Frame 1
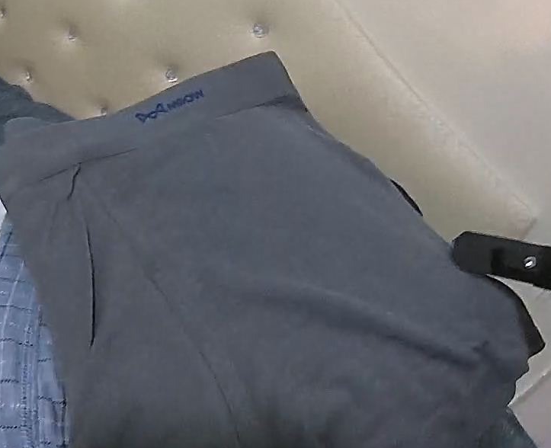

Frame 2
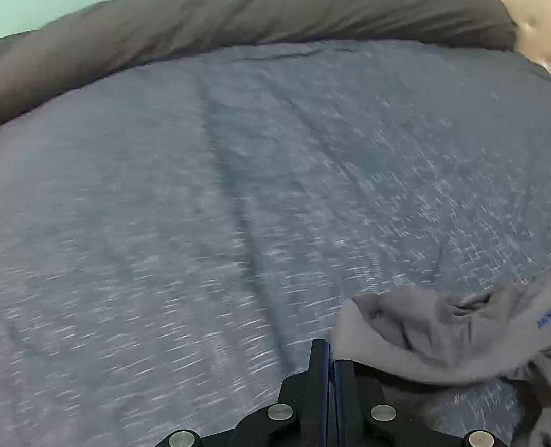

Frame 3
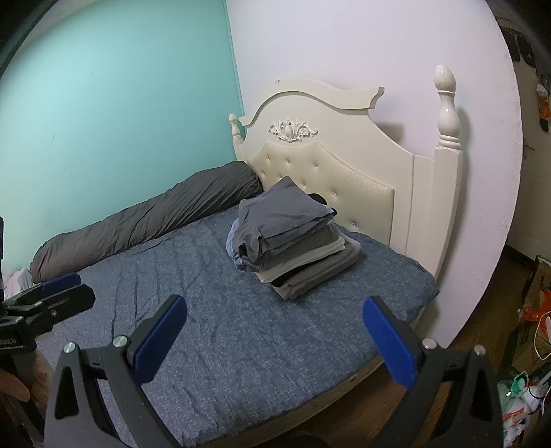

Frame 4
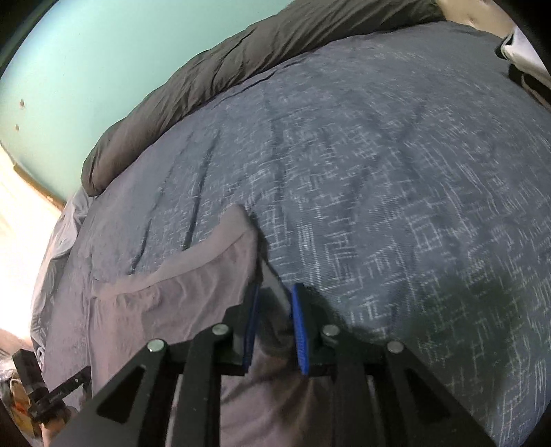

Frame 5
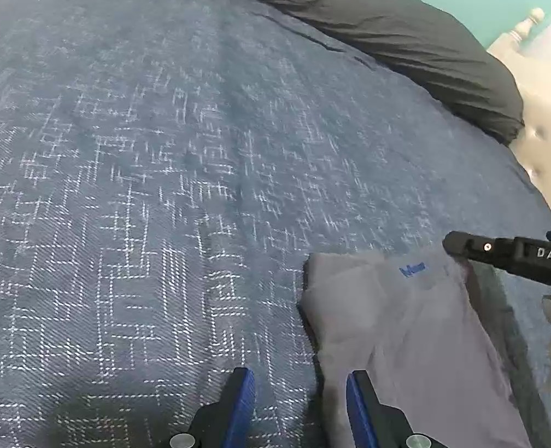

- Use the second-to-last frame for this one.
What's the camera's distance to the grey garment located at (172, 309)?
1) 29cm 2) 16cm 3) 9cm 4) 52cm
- 2
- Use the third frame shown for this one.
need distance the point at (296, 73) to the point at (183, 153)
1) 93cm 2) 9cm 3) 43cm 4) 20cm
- 1
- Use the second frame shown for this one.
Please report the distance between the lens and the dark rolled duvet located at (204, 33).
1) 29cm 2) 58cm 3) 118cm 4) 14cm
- 2
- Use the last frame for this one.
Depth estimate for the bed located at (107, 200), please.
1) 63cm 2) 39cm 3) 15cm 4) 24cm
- 3
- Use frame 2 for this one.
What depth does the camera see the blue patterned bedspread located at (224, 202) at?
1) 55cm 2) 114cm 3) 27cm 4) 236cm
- 3
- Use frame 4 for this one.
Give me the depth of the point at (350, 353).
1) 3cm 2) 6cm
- 2
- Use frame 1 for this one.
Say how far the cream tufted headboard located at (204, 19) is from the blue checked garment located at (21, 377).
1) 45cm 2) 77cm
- 1
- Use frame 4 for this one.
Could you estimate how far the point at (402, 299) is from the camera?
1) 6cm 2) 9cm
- 2
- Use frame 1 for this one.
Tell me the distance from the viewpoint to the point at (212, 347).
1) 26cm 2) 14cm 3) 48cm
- 2
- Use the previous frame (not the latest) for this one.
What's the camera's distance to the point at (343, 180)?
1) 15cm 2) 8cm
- 1
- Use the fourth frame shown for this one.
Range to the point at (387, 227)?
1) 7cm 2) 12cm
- 2
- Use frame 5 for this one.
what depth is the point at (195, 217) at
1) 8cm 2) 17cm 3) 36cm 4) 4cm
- 2
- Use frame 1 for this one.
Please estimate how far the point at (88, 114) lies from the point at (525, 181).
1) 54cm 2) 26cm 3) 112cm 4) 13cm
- 1
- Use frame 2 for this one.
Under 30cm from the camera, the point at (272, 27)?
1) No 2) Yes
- 1
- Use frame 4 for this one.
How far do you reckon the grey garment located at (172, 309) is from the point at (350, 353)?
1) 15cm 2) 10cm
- 1
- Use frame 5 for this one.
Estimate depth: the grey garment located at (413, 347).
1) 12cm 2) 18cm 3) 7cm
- 2
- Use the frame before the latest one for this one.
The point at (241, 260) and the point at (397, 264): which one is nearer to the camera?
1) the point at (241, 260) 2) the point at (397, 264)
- 2
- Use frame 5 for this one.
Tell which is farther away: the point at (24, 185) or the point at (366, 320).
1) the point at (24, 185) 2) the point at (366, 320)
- 2
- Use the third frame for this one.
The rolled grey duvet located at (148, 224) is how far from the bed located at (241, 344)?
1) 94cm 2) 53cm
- 1
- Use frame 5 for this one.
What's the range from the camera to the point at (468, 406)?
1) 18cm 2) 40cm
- 1
